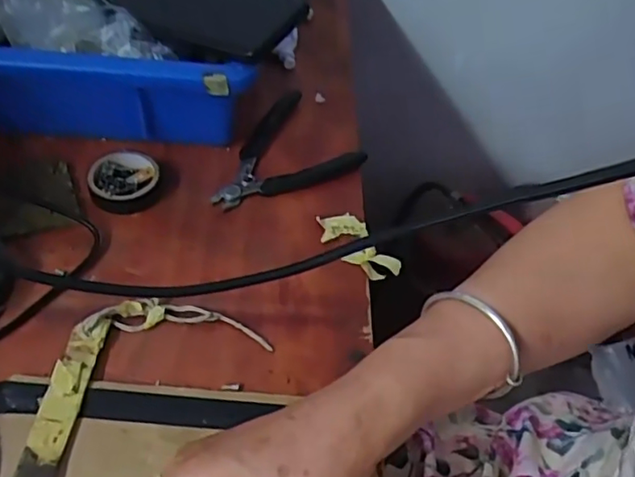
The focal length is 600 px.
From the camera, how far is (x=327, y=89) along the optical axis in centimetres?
51.1

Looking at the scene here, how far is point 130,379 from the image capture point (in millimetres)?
325

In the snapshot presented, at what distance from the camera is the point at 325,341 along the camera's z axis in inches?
13.92

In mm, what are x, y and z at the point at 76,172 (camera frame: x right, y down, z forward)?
(-167, -46, 414)

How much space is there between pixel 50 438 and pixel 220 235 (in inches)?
6.23

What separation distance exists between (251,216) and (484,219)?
19.49 inches

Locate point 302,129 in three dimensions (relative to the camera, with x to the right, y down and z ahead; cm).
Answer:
(-1.2, -8.7, 47.5)

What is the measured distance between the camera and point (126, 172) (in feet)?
1.368

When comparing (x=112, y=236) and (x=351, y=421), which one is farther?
(x=112, y=236)

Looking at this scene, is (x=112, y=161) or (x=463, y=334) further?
(x=112, y=161)

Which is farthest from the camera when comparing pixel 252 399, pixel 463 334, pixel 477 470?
pixel 477 470

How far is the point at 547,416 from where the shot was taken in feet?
1.357

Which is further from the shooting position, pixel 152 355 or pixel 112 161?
pixel 112 161

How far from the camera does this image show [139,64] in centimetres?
39.1

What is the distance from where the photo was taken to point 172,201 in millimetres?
411

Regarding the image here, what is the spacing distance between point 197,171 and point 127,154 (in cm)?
4.9

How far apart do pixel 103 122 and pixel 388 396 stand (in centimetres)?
29.8

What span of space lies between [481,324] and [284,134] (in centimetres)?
24.3

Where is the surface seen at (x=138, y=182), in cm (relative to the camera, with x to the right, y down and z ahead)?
(-12.3, -3.9, 41.1)

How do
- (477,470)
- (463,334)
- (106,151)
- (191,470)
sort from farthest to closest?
(106,151)
(477,470)
(463,334)
(191,470)

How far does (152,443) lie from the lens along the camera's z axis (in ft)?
0.987

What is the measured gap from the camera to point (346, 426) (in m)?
0.240

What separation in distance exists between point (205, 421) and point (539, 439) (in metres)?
0.222
